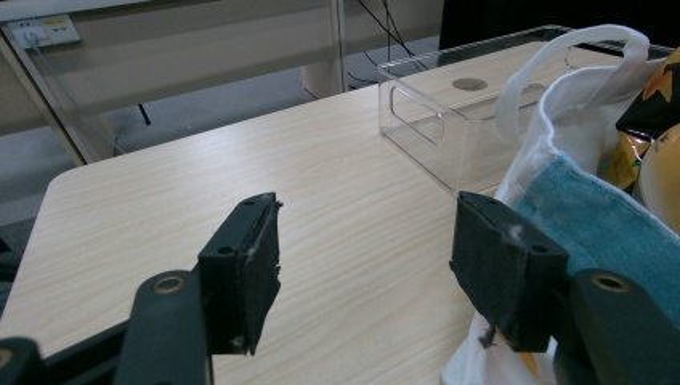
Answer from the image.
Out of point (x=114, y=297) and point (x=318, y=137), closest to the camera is point (x=114, y=297).
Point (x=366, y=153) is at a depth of 38.5 cm.
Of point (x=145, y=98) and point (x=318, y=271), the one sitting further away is point (x=145, y=98).
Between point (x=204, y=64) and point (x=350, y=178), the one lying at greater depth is point (x=204, y=64).
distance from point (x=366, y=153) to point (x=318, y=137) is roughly 7.0 cm
